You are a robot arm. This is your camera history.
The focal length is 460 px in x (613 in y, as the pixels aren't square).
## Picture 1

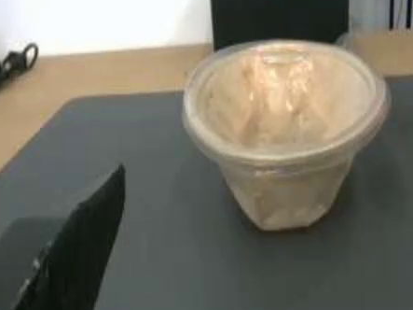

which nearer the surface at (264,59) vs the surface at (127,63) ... surface at (264,59)
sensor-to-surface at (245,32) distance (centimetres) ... 64.8
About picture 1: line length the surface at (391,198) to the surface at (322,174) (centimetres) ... 9.4
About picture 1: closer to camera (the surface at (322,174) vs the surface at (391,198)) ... surface at (322,174)
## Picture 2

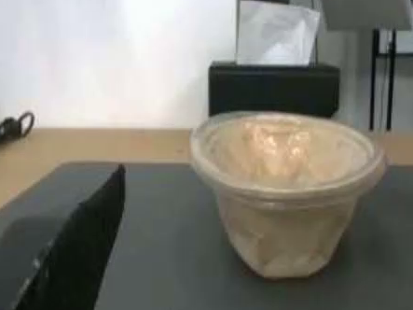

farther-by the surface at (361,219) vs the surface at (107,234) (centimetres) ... 29.3
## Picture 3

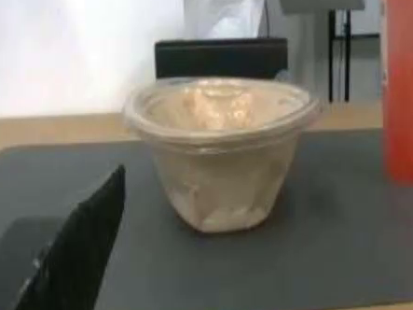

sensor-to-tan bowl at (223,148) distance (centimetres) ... 26.7
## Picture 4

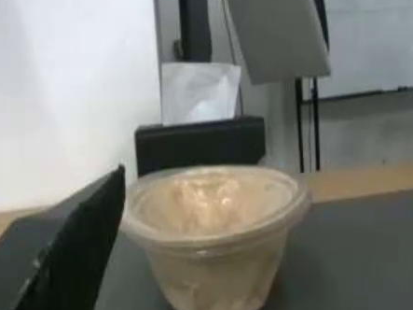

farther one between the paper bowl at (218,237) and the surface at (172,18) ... surface at (172,18)
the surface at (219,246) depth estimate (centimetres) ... 27.5
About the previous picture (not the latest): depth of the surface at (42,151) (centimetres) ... 58.5
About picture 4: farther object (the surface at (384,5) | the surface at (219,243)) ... surface at (384,5)
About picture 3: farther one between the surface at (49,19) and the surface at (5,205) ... surface at (49,19)
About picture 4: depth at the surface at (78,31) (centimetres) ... 81.9
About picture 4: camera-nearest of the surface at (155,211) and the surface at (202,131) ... surface at (155,211)
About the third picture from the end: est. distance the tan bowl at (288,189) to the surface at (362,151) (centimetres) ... 12.9
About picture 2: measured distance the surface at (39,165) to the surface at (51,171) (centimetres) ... 2.9
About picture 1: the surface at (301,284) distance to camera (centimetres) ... 27.8
